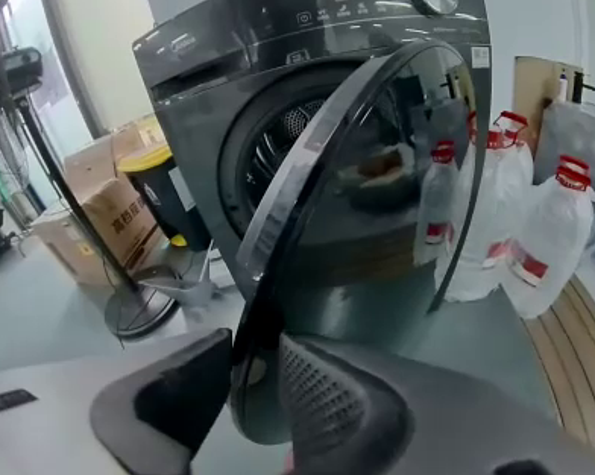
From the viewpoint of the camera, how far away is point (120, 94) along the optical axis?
1124mm

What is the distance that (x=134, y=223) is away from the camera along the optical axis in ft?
3.819

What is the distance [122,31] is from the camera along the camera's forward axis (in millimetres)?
848

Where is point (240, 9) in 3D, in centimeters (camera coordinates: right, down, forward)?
(-6.9, -33.2, 23.6)

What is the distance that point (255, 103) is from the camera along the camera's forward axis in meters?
0.333

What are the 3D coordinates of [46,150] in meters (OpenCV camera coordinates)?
(-0.840, -0.281, 0.463)

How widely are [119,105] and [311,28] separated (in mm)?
1703

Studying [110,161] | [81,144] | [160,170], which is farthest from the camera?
[81,144]

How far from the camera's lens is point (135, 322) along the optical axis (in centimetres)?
82.9

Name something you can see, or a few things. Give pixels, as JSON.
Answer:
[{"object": "round glass door", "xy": [363, 173]}]

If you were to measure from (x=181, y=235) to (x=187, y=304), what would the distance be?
0.480m

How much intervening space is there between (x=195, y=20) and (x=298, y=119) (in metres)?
0.237

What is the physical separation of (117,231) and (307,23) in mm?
1311

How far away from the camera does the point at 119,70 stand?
3.322ft

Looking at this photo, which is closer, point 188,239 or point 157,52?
point 157,52

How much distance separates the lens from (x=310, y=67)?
0.291 meters

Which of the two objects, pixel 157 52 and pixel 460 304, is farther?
pixel 460 304

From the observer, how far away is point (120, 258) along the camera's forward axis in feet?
3.456
